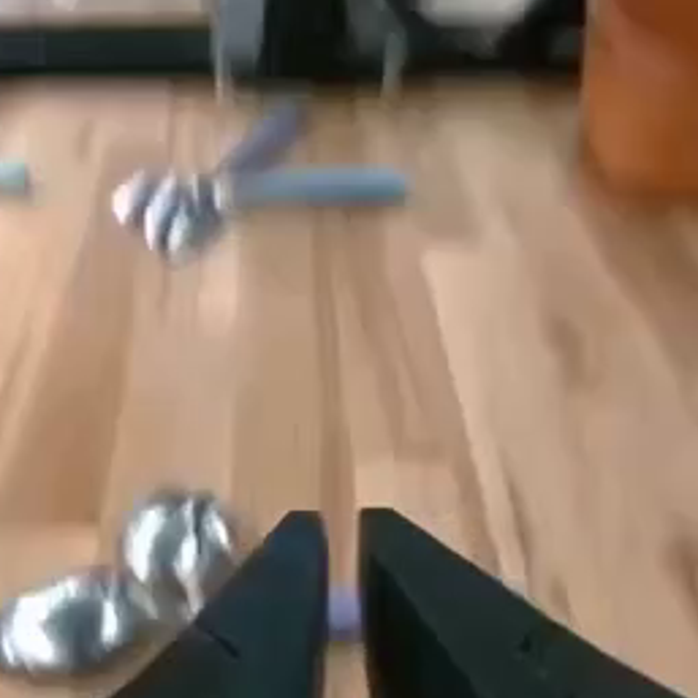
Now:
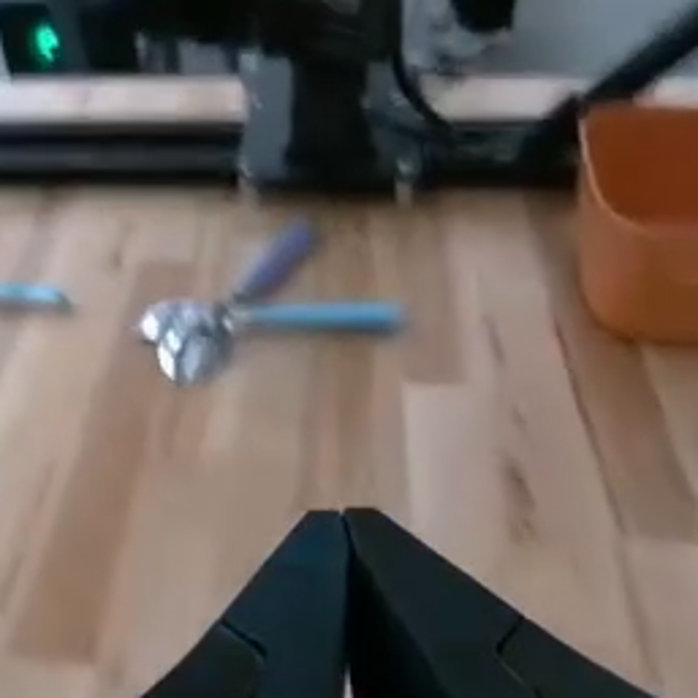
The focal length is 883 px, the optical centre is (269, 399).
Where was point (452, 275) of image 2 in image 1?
[452, 153]
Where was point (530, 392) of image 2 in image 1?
[557, 251]
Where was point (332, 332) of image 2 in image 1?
[332, 203]
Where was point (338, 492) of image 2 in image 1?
[364, 354]
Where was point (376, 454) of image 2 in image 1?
[401, 317]
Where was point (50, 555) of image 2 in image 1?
[33, 424]
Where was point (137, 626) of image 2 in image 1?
[145, 490]
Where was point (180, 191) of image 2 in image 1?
[146, 83]
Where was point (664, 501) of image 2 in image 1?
out of view
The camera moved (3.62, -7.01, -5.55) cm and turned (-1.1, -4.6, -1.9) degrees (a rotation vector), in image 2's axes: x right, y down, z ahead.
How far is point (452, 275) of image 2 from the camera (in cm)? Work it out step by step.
Same point in image 1: (452, 153)
Lens distortion: small
Without the rotation = (452, 153) rotated by (1.1, 4.6, 1.9) degrees = (537, 137)
Disparity in y = 137 - 275 = -138 px
Pixels from centre = 137 - 399 = -262 px
Depth = (focal length * move down - pixels from centre * move ahead) / disparity = (883 * (-7.01) - (-262) * (-5.55)) / (-138) = (-6189.83 - 1454.1) / (-138) = -7643.93 / (-138) = 55.4 cm
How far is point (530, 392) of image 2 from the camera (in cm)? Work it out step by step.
Same point in image 1: (557, 251)
Lens distortion: small
Without the rotation = (557, 251) rotated by (1.1, 4.6, 1.9) degrees = (644, 240)
Disparity in y = 240 - 392 = -152 px
Pixels from centre = 240 - 399 = -159 px
Depth = (focal length * move down - pixels from centre * move ahead) / disparity = (883 * (-7.01) - (-159) * (-5.55)) / (-152) = (-6189.83 - 882.45) / (-152) = -7072.28 / (-152) = 46.5 cm
